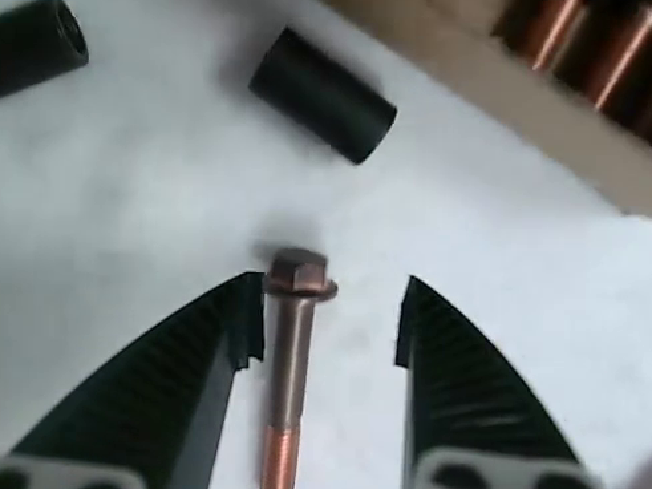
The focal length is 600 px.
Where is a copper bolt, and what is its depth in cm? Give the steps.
Position in the image: (291, 380)
Edges: (296, 471), (300, 249)
Span in the image = sqrt((300 - 296)^2 + (471 - 249)^2) = 222 px
Physical span ≈ 6.2 cm
Depth = focal length * physical span / span in the image = 600 * 6.2 / 222 = 16.8 cm
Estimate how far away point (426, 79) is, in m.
0.155
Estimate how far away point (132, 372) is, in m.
0.099
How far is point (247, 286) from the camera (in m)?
0.126
